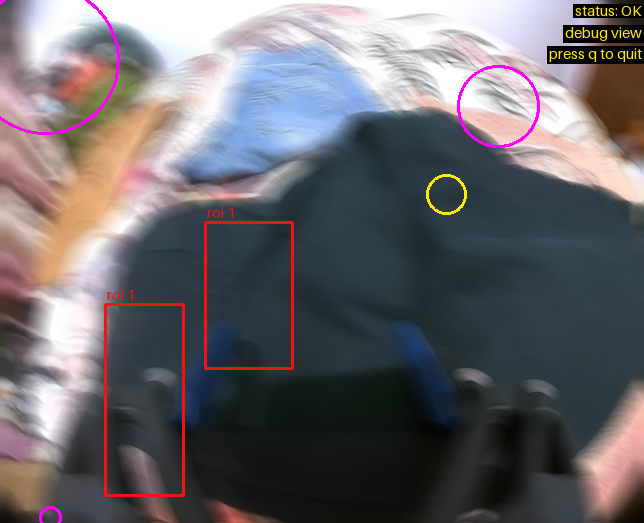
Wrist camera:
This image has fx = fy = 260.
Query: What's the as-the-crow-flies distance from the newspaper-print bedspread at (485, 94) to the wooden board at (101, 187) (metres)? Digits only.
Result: 0.688
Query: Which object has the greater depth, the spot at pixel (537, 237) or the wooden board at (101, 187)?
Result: wooden board at (101, 187)
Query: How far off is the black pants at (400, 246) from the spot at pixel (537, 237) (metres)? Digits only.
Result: 0.081
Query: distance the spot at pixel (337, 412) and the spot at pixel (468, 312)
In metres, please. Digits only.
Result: 0.076
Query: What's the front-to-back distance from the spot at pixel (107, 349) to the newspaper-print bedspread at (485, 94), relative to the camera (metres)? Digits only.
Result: 0.100
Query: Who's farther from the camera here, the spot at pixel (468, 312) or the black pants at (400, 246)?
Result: black pants at (400, 246)
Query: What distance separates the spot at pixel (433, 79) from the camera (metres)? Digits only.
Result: 0.258
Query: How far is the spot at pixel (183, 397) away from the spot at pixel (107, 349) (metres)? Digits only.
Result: 0.159
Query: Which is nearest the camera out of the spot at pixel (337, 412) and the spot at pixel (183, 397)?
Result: spot at pixel (183, 397)
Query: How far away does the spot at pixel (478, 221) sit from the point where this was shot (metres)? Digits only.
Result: 0.117
